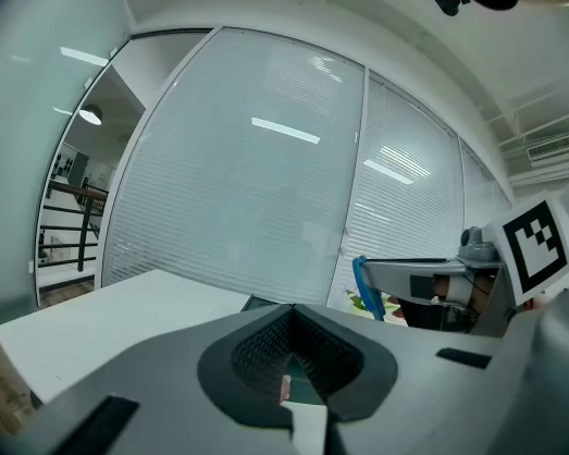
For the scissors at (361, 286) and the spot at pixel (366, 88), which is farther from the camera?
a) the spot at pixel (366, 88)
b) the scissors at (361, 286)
a
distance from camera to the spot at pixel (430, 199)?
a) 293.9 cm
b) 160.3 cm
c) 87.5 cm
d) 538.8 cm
c
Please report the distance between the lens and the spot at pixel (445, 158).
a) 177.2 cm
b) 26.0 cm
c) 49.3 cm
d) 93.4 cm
d
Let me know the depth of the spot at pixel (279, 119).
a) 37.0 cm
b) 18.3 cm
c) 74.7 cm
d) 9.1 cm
c
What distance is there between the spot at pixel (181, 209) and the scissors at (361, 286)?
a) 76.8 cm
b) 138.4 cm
a
